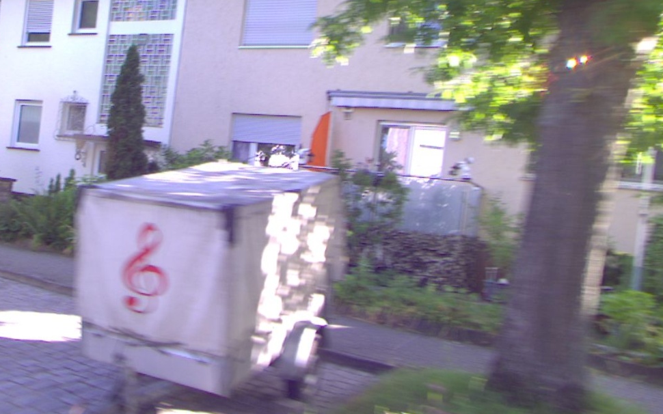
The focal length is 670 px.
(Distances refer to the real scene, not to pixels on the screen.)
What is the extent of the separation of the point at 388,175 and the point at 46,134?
401 inches

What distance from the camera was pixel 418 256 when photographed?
1203cm

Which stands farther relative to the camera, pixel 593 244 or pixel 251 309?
pixel 593 244

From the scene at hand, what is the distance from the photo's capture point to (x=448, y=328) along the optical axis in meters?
8.25

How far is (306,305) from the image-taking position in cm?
528

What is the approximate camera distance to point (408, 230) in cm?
1217

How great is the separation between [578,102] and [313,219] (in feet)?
6.34

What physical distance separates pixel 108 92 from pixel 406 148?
7989 mm

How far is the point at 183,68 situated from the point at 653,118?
11751 millimetres

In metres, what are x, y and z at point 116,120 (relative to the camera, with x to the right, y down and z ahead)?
(-4.51, -1.76, 13.69)

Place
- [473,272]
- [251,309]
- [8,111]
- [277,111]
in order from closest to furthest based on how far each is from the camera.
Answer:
[251,309]
[473,272]
[277,111]
[8,111]

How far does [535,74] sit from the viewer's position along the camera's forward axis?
20.8 feet

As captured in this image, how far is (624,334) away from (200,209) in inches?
224

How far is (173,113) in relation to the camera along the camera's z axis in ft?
51.9

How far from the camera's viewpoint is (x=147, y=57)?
16266 millimetres

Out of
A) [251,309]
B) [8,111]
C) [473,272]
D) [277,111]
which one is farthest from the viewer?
[8,111]

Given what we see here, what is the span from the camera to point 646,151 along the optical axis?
25.7 ft

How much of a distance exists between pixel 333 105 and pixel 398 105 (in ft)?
4.39

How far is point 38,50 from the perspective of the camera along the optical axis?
17.6 meters

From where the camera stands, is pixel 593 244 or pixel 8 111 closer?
pixel 593 244

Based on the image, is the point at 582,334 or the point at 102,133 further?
the point at 102,133

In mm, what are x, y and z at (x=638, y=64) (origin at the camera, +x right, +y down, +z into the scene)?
(1944, -884, 4751)

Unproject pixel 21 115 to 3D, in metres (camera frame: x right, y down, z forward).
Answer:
(-8.71, -2.49, 17.93)
